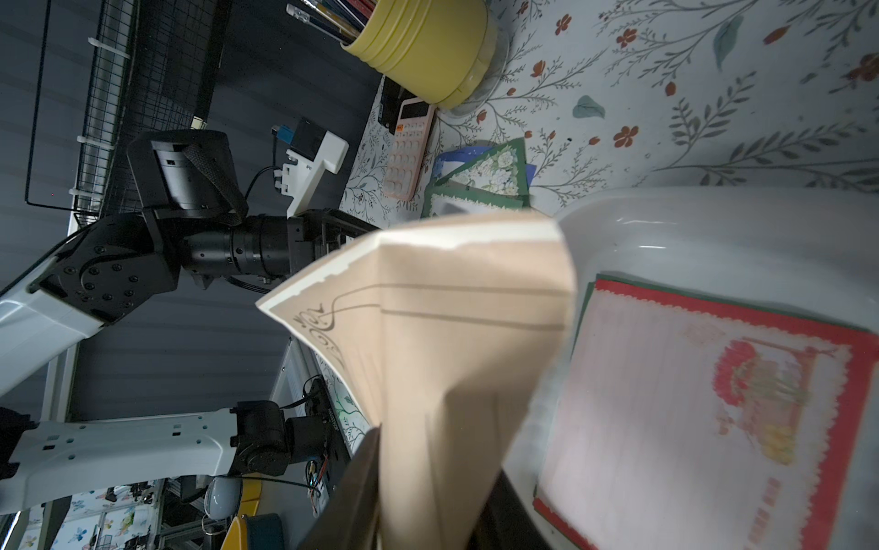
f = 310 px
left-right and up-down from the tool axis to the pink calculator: left by 1.8 cm, up by 8.0 cm
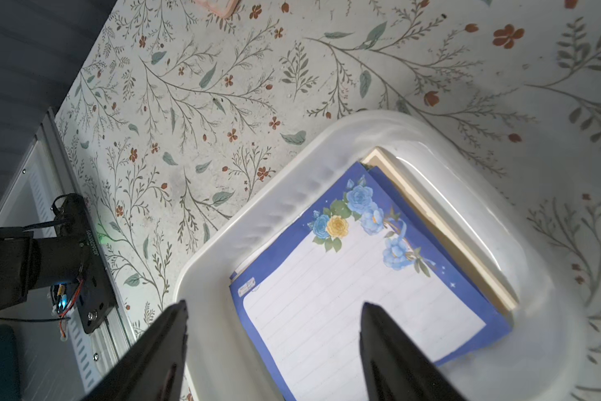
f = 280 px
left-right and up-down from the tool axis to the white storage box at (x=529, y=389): right by 12.8 cm, down by 7.2 cm
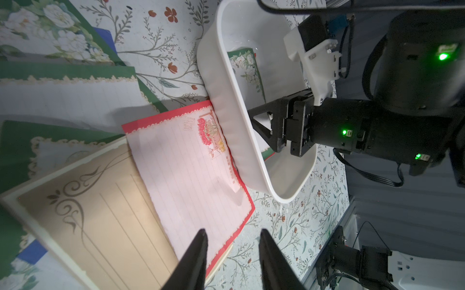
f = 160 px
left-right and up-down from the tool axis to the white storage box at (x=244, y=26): right by 1.8 cm, up by 12.5 cm
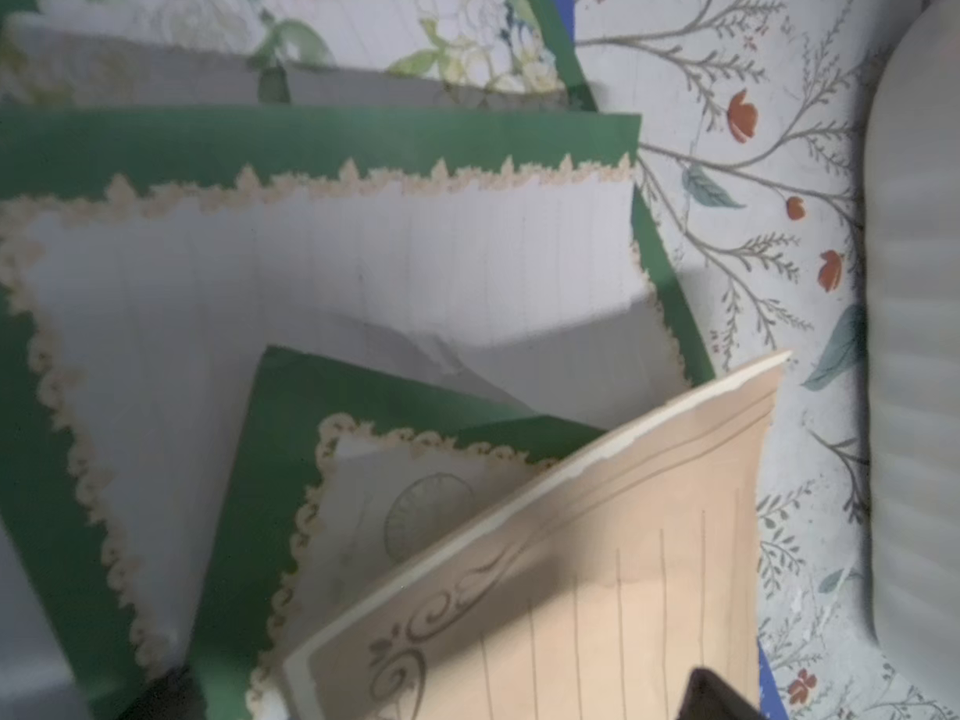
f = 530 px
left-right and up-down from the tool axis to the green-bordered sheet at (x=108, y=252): left by 4.6 cm, up by 7.2 cm
